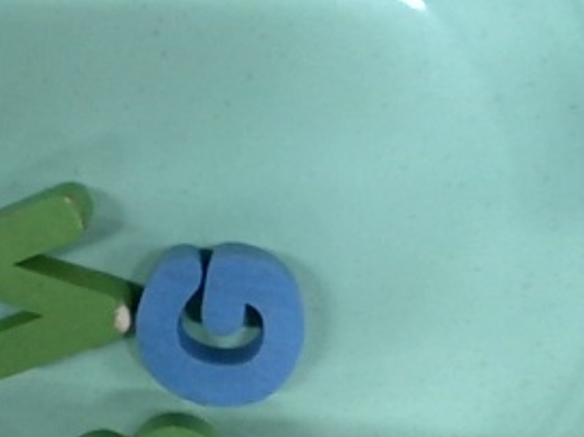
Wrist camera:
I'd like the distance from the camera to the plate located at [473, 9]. 14.6 centimetres
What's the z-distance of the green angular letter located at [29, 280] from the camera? 14.9 centimetres
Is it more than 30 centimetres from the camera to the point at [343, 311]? nope
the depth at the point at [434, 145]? 15.4 centimetres
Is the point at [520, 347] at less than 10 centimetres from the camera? nope
